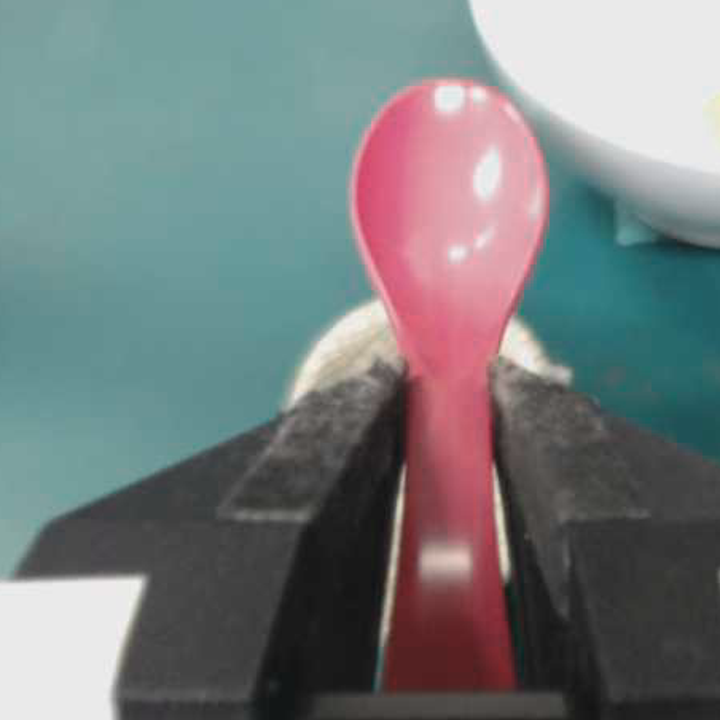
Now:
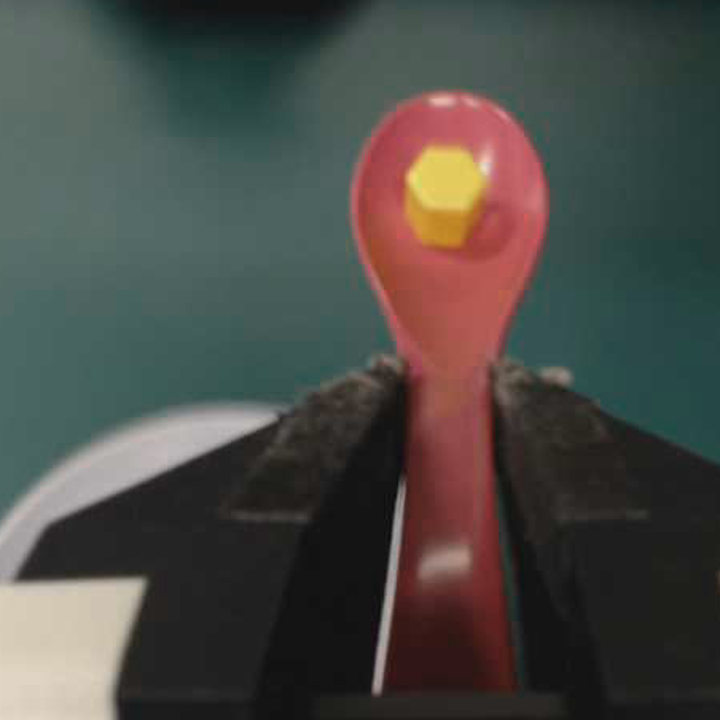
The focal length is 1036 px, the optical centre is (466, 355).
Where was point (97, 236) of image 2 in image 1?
out of view
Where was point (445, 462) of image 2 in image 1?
moved
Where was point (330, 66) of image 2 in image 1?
out of view
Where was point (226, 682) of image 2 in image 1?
on the gripper
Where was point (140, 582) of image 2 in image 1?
on the gripper
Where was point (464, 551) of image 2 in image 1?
moved
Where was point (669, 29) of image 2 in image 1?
out of view
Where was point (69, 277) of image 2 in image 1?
out of view
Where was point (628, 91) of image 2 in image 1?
out of view
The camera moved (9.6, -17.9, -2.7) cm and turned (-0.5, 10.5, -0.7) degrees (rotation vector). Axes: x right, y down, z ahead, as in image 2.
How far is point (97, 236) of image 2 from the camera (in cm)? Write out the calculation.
Same point in image 1: out of view, so can't triangulate
Estimated depth ≈ 45.8 cm
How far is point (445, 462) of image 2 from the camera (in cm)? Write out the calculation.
Same point in image 1: it moved, so can't triangulate
Estimated depth ≈ 13.5 cm
